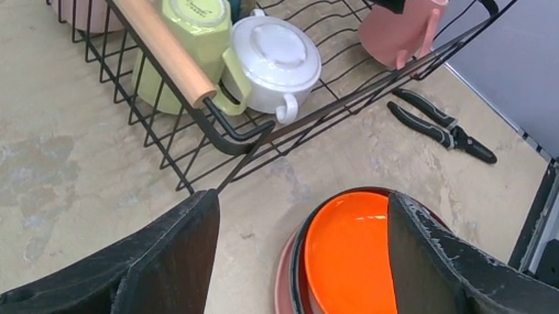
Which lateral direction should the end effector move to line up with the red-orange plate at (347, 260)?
right
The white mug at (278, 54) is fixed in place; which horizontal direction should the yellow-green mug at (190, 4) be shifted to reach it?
right
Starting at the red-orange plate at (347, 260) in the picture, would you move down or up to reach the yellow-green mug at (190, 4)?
up
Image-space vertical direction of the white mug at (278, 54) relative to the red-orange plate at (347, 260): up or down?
up
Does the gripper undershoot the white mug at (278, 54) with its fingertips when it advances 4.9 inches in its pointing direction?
yes
